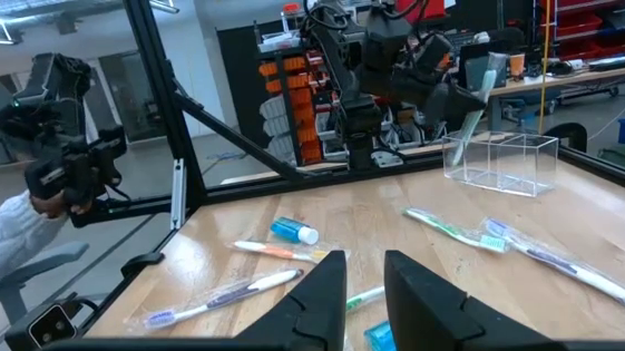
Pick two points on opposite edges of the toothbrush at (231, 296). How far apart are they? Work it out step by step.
Physical size ~ 18.4 cm
Edge pixels: (145, 325), (302, 273)
Size in the image = sqrt((302 - 145)**2 + (325 - 273)**2) = 165 px
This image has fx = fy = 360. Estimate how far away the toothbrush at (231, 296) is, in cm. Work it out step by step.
Depth = focal length * physical size / size in the image = 360 * 18.4 / 165 = 40.1 cm
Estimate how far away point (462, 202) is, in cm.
56.9
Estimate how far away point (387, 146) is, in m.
0.776
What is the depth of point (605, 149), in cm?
271.6
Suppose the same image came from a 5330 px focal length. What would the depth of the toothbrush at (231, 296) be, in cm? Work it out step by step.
Depth = focal length * physical size / size in the image = 5330 * 18.4 / 165 = 594.4 cm
